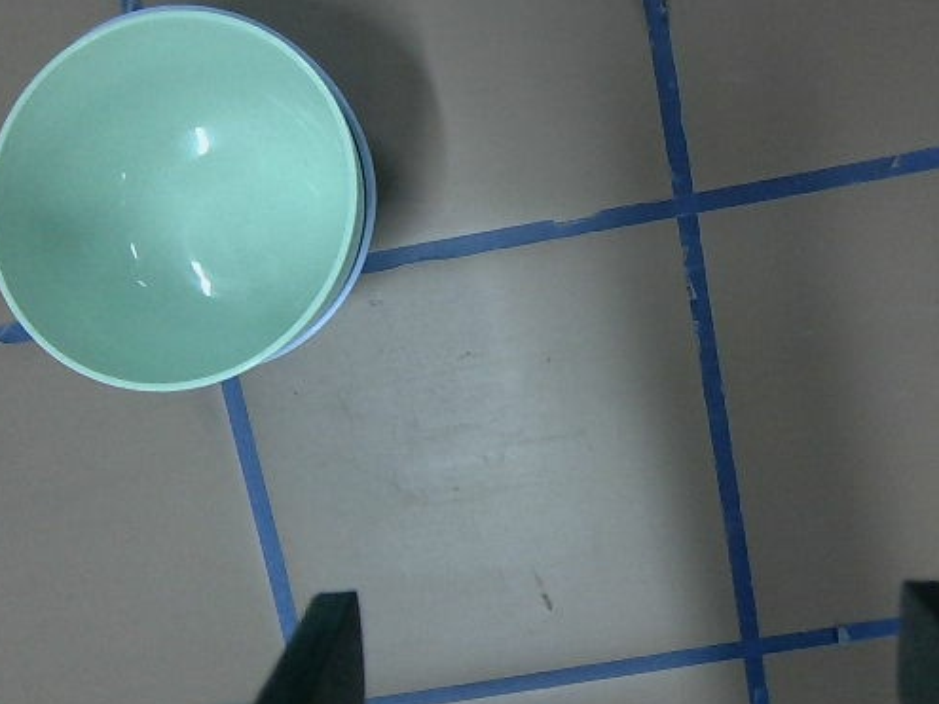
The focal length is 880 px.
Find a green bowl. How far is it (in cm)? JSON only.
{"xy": [181, 179], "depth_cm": 41.6}
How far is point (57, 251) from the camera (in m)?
0.374
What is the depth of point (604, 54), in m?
0.414
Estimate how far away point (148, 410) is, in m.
0.449
